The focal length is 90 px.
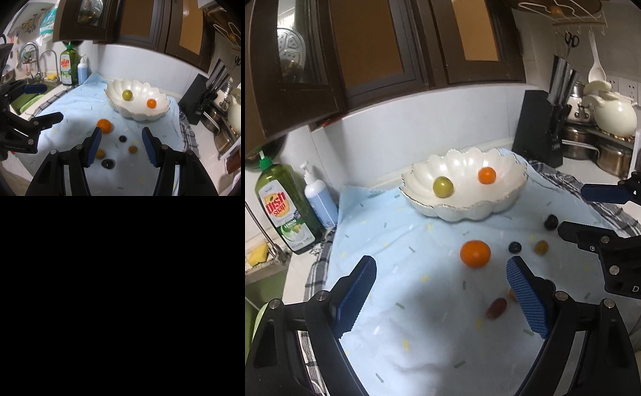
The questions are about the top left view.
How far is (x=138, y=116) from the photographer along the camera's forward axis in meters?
0.28

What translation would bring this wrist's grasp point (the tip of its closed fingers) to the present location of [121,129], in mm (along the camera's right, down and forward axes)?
(-1, 45, 167)

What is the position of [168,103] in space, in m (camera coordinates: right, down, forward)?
(0.193, -0.001, 0.356)

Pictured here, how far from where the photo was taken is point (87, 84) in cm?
51.9

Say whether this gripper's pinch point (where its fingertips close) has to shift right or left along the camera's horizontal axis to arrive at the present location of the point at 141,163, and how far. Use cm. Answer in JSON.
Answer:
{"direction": "right", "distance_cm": 4.9}

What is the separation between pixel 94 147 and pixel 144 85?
17.86 inches

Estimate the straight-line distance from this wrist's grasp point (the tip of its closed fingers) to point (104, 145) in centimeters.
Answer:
14.1

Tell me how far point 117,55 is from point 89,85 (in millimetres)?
233

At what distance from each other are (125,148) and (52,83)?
65.9 cm

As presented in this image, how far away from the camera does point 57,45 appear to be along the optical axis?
465mm

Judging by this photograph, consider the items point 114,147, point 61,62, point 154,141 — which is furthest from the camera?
point 61,62

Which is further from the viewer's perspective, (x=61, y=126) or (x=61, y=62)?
(x=61, y=62)

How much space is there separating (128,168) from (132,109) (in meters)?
0.24

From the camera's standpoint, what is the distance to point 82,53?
48.1cm

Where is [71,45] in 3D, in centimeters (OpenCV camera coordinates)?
(-28.9, -33.6, 39.9)

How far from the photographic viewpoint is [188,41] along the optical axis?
361 millimetres

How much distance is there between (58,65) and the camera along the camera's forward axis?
1.819 feet

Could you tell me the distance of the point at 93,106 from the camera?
1.204 ft

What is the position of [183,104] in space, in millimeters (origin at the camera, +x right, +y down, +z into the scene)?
(331, 2, 420)

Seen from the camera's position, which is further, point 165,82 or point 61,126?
point 165,82

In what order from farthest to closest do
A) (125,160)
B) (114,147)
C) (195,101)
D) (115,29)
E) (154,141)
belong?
(115,29)
(195,101)
(114,147)
(125,160)
(154,141)

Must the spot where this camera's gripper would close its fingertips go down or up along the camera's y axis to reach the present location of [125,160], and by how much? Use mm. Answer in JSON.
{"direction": "down", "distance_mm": 109}

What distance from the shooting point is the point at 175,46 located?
1.305ft

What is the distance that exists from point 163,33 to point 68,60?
55.6 centimetres

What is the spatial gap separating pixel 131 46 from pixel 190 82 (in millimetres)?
401

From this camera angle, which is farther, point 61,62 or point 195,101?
point 61,62

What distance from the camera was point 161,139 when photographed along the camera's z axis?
270 mm
